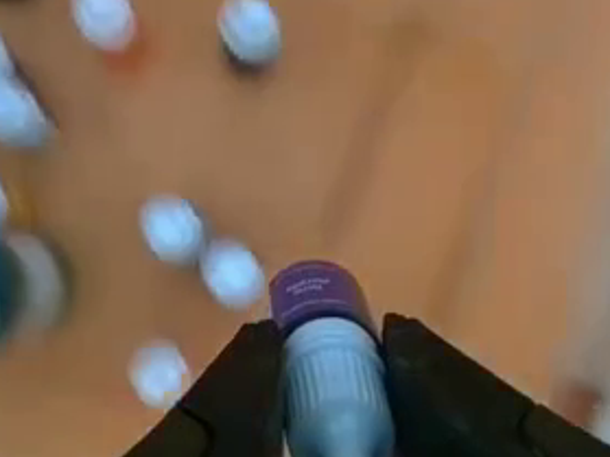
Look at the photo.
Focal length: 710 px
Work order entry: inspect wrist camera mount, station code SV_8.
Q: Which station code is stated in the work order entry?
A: SV_8.
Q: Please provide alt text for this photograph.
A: A dark gripper holds a small item with a pale ribbed cap above a blurry, wood-coloured surface with several white-topped objects.
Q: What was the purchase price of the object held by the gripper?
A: The photo cannot show that.
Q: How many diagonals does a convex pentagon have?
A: A convex pentagon has five diagonals.
Q: Which is closest to the camera between pixel <589, 173> and the tiny food coloring bottle at <313, 291>? Return JSON.
A: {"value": "tiny food coloring bottle at <313, 291>"}
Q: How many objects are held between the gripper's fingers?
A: One.
